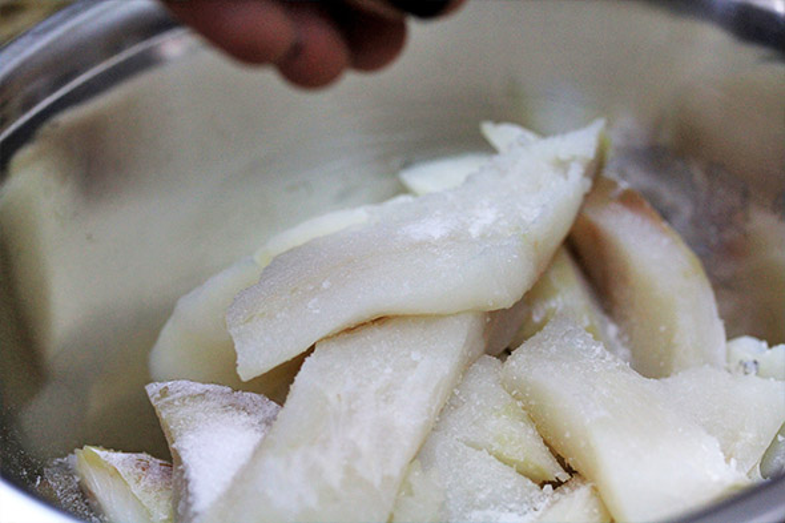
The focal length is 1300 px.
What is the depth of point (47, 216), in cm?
27.3
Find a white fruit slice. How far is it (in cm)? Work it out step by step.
Position in the image: (421, 254)
Endpoints: (234, 340), (596, 164)
Span in the image = √((596 − 234)² + (340 − 164)²) = 403 px
True span ≈ 7.5 cm
Distance from the camera = focal length × true span / span in the image = 1300 × 7.5 / 403 = 24.2 cm
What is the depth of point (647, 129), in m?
0.31
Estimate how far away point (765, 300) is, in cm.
28.3
